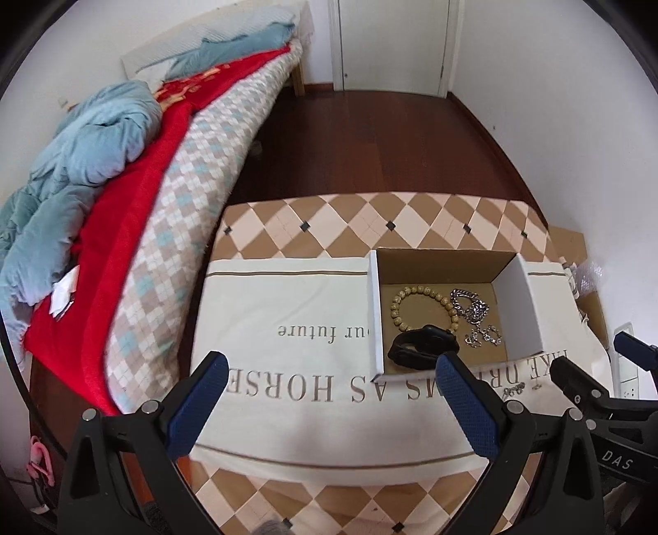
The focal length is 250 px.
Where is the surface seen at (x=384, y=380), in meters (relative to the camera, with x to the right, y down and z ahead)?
(0.051, 0.096, 0.224)

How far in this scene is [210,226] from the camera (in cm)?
42.2

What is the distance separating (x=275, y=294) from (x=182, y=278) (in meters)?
0.176

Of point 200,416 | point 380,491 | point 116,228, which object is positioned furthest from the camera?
point 116,228

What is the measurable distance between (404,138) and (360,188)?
1.742ft

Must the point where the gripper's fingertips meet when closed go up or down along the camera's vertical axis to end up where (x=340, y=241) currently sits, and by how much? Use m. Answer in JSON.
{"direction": "up", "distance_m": 0.085}

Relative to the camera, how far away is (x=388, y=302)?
289 mm

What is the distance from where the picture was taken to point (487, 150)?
117.9 centimetres

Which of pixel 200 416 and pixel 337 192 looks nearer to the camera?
pixel 200 416

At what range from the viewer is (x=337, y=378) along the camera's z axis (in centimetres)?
25.4

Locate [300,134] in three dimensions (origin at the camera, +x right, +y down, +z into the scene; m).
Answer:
(-0.170, -0.821, 1.266)

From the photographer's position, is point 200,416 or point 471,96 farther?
point 471,96

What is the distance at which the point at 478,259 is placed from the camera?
25.1 cm

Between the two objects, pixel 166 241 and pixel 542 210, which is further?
pixel 542 210

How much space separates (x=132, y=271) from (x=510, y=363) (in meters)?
0.545

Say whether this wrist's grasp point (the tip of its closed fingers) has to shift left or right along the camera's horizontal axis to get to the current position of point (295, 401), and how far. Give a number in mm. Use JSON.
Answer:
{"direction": "left", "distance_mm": 38}

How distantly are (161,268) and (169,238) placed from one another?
0.058 meters

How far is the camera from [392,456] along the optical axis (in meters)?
0.208

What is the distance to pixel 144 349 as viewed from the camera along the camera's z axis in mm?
273

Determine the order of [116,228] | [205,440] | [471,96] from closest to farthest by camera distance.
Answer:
[205,440] < [116,228] < [471,96]

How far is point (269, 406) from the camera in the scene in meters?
0.242

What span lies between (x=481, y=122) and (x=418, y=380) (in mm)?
1741

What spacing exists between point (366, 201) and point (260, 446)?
355mm

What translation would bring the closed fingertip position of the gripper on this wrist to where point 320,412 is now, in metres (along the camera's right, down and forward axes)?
(-0.010, 0.104, 0.107)

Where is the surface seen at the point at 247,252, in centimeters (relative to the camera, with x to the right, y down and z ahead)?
(-11.5, -3.7, 33.8)

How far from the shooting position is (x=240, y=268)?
0.326 m

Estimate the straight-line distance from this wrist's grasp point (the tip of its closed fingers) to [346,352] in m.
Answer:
0.145
